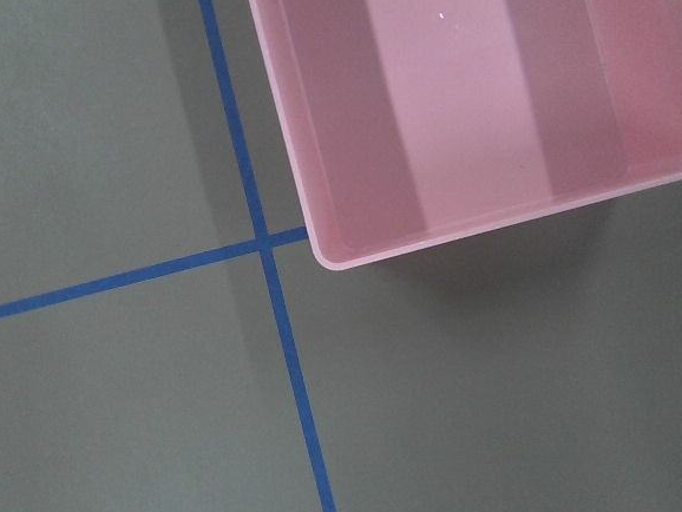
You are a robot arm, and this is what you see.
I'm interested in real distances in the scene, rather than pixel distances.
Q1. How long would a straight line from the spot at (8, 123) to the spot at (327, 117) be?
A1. My estimate is 10.0 in.

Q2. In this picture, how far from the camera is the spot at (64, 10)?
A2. The depth is 17.2 in.

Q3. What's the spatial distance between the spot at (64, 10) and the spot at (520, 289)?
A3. Somewhere around 16.4 in.

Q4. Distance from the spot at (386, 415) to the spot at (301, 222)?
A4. Best guess: 6.4 in.

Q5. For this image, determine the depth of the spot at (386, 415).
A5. Roughly 16.5 in.

